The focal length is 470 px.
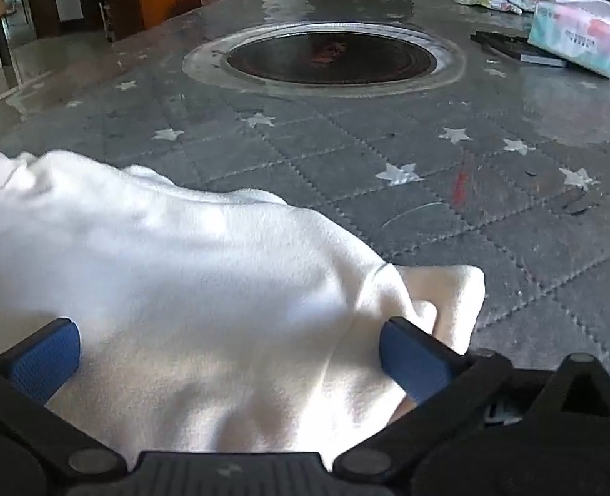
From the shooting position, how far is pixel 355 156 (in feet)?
0.94

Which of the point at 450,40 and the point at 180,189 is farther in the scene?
the point at 450,40

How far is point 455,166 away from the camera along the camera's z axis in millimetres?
275

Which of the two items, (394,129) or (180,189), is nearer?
(180,189)

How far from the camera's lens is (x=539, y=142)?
0.994ft

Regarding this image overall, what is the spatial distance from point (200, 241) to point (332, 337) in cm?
7.2

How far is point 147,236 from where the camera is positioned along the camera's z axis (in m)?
0.19

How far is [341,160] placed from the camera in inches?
11.10

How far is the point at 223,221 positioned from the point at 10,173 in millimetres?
145

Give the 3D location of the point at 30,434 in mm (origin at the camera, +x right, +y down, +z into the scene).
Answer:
(-40, 29, 57)

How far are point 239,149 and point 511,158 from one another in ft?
0.60

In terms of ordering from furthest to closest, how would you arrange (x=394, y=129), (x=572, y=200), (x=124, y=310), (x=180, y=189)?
1. (x=394, y=129)
2. (x=572, y=200)
3. (x=180, y=189)
4. (x=124, y=310)

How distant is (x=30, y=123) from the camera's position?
36.0 cm

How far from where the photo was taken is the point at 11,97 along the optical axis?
0.44m

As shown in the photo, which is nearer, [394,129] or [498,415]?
[498,415]

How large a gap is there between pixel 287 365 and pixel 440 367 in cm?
5.5

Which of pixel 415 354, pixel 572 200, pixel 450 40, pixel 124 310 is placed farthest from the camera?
pixel 450 40

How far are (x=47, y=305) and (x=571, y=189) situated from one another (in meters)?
0.29

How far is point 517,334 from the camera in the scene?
173mm

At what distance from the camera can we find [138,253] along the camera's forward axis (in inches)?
7.13

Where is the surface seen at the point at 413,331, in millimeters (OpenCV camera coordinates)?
(29, 22, 119)

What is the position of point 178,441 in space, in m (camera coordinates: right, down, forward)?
(-0.033, 0.054, 0.117)

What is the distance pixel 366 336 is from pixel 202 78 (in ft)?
1.17
